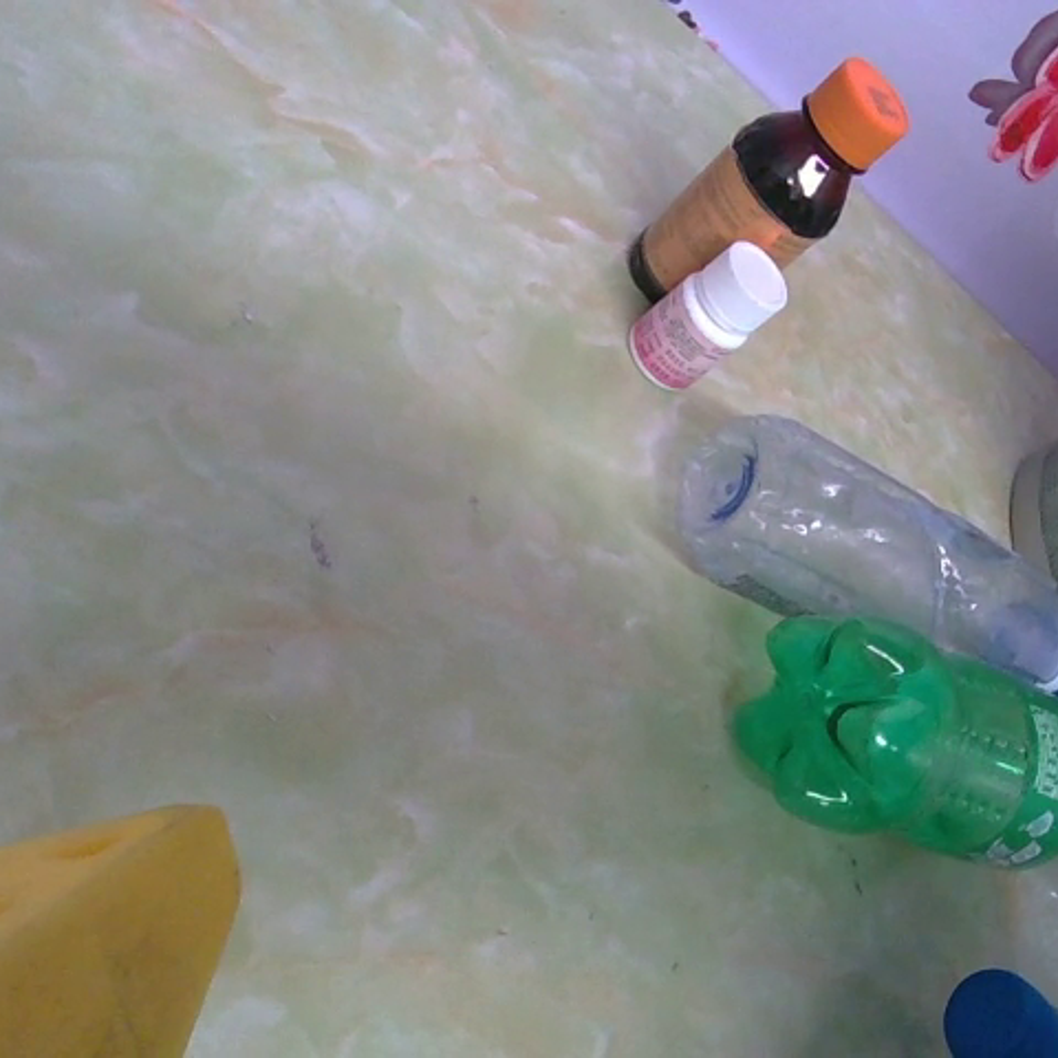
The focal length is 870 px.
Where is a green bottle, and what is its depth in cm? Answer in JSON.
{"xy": [880, 732], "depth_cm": 22.2}
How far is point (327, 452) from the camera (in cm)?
21.0
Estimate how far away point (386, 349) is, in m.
0.233
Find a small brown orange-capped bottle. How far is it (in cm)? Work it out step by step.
Location: (772, 192)
Opposite edges: (694, 272), (886, 80)
Size in the image = √((886 - 694)² + (272 - 80)²) = 272 px
Physical size ≈ 8.1 cm
Depth = focal length × physical size / size in the image = 870 × 8.1 / 272 = 25.9 cm
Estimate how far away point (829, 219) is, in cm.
28.1
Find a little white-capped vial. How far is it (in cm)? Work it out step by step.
Location: (704, 320)
Opposite edges: (640, 369), (775, 264)
Size in the image = √((775 - 640)² + (369 - 264)²) = 171 px
Physical size ≈ 5.6 cm
Depth = focal length × physical size / size in the image = 870 × 5.6 / 171 = 28.5 cm
